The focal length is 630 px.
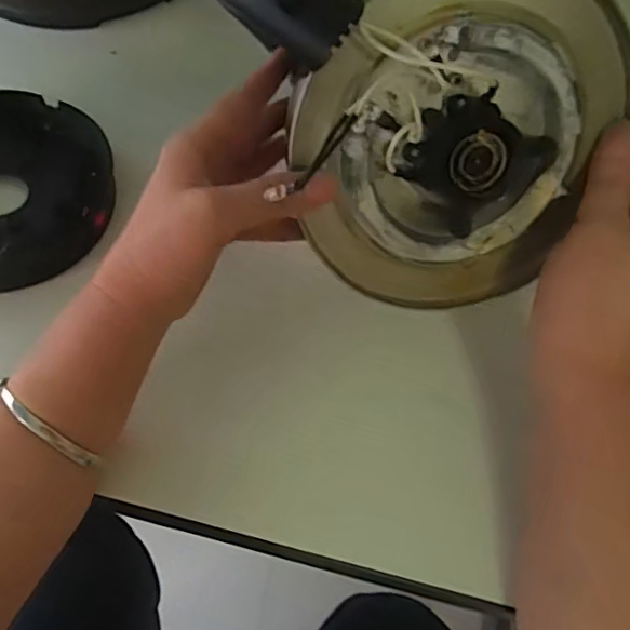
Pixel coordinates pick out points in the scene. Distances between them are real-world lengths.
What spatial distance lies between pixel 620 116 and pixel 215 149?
0.610 feet

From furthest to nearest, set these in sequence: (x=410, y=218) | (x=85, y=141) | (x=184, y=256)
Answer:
(x=85, y=141) > (x=410, y=218) > (x=184, y=256)

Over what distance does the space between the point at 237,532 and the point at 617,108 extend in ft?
0.90

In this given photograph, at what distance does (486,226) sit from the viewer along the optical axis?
1.064 feet

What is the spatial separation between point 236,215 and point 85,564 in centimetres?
52.9

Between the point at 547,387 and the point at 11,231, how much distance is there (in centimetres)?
32.0

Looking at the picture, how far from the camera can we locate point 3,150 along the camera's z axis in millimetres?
422

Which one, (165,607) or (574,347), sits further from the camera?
(165,607)

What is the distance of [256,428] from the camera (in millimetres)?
349

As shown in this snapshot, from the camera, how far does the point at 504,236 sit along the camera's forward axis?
32.4cm

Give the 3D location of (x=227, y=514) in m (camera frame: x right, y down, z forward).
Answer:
(-0.050, 0.110, 0.332)

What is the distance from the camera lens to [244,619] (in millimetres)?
933

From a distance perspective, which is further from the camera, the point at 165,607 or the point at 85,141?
the point at 165,607

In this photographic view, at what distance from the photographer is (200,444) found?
1.107ft

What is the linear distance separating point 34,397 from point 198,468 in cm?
10.4

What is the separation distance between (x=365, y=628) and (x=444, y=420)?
32.8cm

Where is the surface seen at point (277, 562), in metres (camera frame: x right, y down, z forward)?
(-0.069, 0.409, 1.006)

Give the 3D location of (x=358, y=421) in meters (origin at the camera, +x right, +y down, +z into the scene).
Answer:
(0.021, 0.061, 0.356)

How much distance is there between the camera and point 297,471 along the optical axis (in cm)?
34.6

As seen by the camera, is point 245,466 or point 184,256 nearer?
point 184,256

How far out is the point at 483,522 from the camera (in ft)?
1.09

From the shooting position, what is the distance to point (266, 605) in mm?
958

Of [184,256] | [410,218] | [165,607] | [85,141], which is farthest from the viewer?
[165,607]
